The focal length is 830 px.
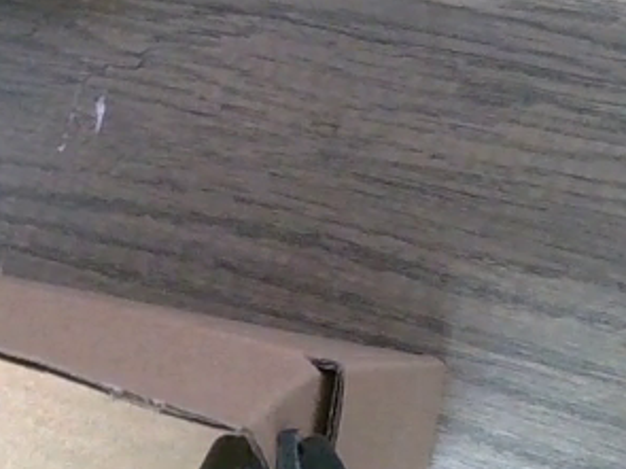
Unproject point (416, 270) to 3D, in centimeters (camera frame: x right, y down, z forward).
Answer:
(2.9, 1.0, 23.9)

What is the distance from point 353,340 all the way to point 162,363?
0.424 ft

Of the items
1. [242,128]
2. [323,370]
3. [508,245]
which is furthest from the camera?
[242,128]

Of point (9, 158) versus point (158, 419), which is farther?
point (9, 158)

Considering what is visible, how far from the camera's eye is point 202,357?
4.78 inches

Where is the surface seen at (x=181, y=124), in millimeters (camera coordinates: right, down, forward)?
(-42, -36, 263)

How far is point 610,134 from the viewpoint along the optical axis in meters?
0.230

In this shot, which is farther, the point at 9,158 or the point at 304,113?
the point at 9,158

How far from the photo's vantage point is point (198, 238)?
256mm

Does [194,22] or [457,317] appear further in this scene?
[194,22]

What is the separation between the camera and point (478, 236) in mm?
236

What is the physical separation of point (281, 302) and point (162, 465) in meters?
0.146

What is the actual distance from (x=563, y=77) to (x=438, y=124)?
3.7cm

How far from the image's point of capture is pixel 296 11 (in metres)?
0.257

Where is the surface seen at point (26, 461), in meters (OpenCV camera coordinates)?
(-0.038, 0.030, 0.107)

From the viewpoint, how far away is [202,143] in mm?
260

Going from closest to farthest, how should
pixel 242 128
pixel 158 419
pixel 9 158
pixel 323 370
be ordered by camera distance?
pixel 158 419
pixel 323 370
pixel 242 128
pixel 9 158

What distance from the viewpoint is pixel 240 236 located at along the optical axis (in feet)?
0.830

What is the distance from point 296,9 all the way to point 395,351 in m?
0.109

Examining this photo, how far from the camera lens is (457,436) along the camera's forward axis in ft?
0.758

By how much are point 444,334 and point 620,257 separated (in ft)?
0.167

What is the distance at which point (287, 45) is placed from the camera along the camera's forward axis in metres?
0.257

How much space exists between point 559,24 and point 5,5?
0.188 metres
